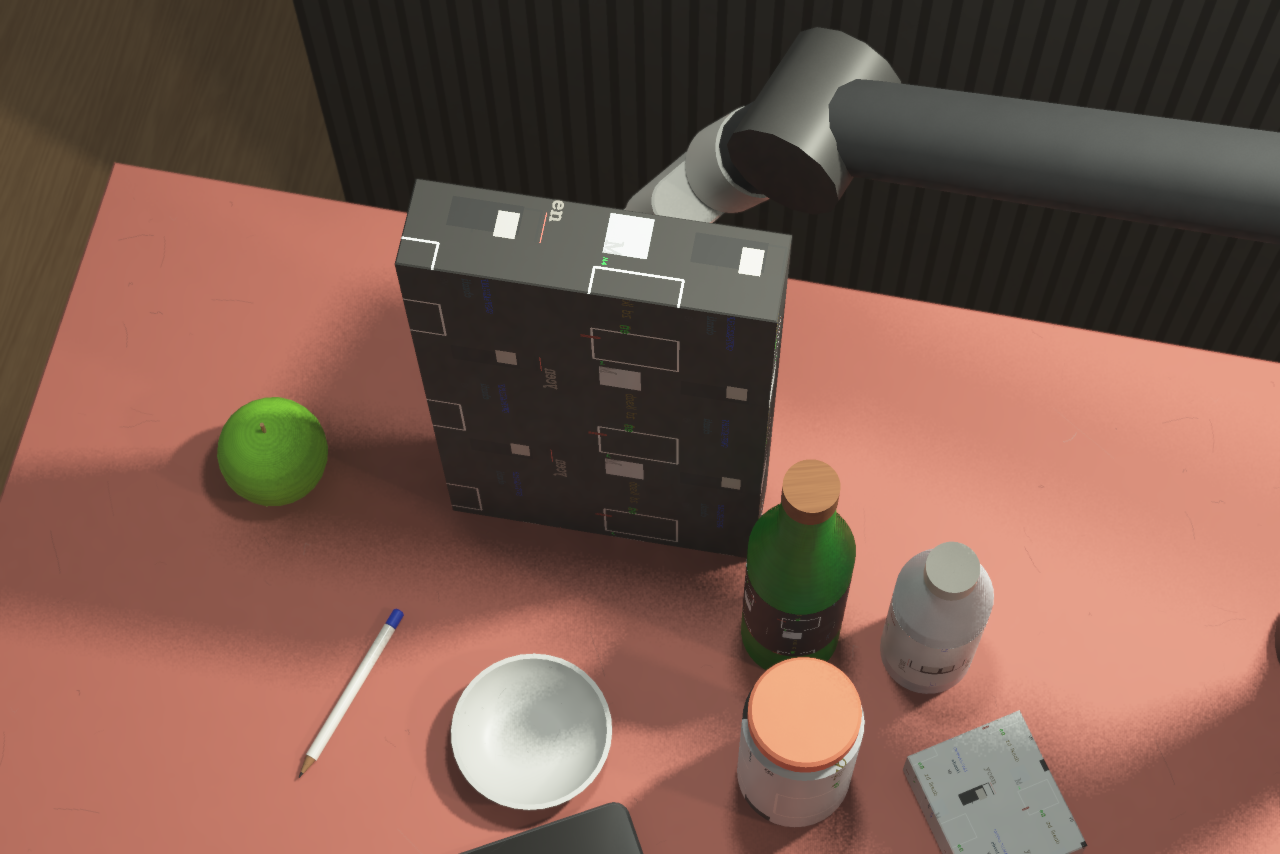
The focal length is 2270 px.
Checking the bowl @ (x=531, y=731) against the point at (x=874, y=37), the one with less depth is the bowl @ (x=531, y=731).
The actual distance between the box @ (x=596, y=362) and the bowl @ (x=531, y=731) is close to twenty-eight centimetres.
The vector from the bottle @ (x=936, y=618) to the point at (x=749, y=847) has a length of eighteen centimetres.
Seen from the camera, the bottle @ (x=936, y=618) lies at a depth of one hundred twenty-seven centimetres.
